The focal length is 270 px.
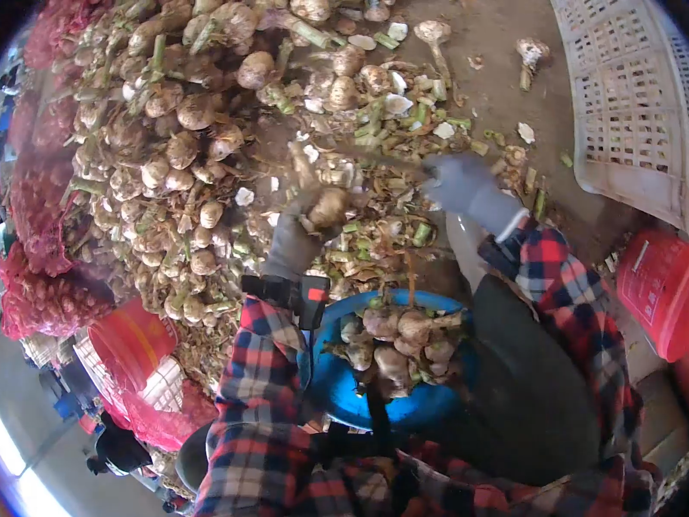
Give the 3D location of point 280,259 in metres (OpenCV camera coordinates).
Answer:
(-0.078, 0.002, 0.318)

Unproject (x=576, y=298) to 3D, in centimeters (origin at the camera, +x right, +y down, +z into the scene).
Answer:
(25.1, 4.3, 20.3)

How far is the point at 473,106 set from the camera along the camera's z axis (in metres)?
0.349

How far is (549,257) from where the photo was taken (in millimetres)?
211

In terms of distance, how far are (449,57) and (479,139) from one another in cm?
15.5

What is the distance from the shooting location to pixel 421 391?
54.9 centimetres

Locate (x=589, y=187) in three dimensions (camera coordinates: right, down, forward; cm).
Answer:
(47.3, -13.9, 33.0)

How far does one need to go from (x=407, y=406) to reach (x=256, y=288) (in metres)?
0.460

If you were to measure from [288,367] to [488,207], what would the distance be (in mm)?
302

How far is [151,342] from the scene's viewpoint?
57.3 centimetres

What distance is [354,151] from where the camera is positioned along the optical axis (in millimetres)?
409

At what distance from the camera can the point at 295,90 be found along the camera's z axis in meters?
0.391

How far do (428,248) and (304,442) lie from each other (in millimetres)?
366

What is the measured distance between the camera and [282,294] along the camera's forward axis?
31.5 centimetres

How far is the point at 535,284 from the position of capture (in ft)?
0.749

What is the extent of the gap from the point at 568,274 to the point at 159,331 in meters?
0.901

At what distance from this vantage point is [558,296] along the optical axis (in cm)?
21.5
